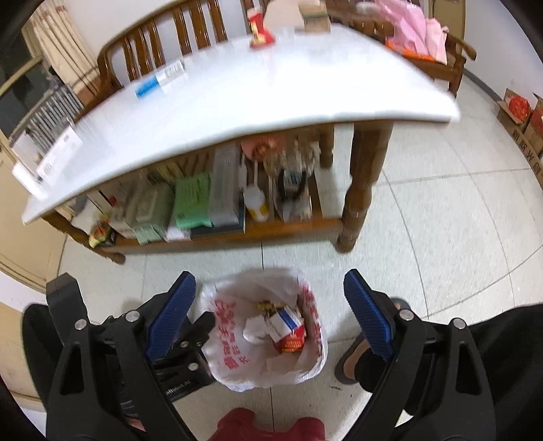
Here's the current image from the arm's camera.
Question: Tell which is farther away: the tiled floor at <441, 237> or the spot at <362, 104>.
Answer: tiled floor at <441, 237>

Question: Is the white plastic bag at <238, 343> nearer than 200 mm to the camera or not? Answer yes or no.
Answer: no

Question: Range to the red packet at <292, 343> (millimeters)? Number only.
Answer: 448

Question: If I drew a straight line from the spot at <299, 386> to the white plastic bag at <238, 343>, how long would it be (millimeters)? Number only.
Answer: 231

